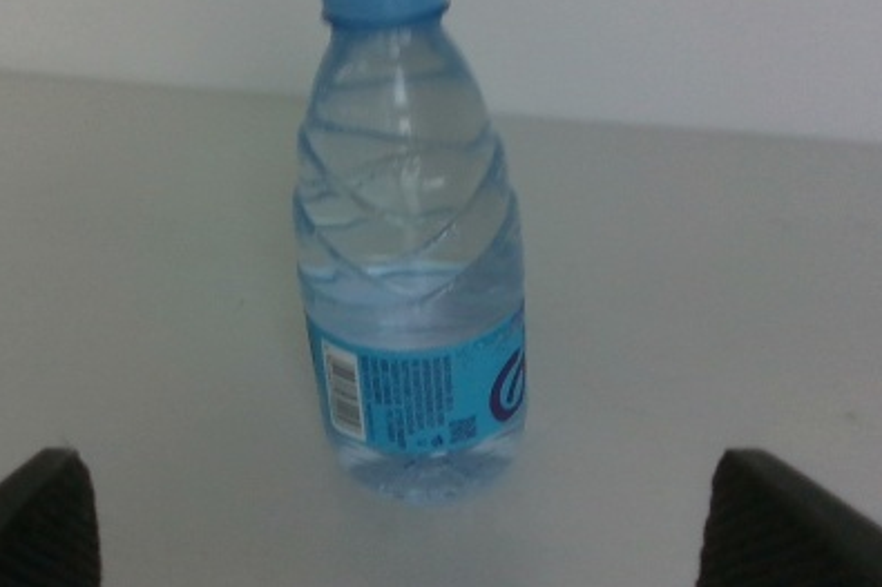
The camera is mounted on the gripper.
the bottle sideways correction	10 millimeters to the right
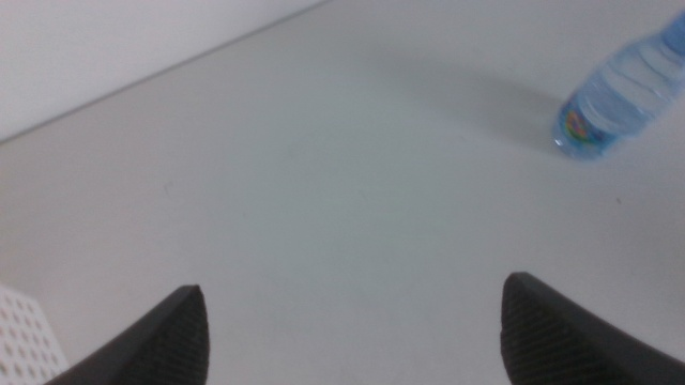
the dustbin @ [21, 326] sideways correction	222 millimeters to the left
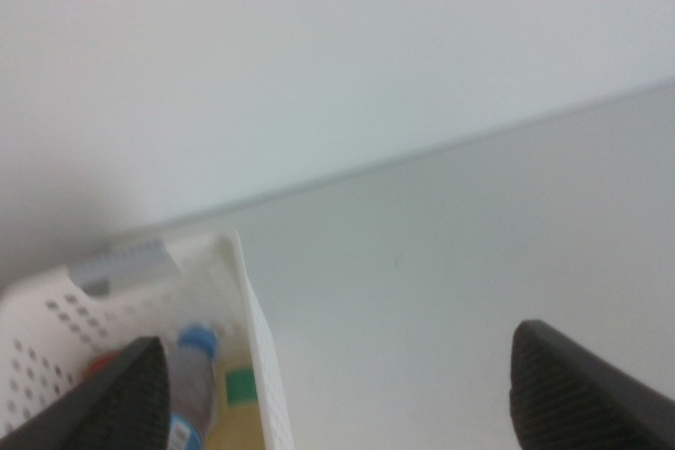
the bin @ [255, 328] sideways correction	48 millimeters to the left
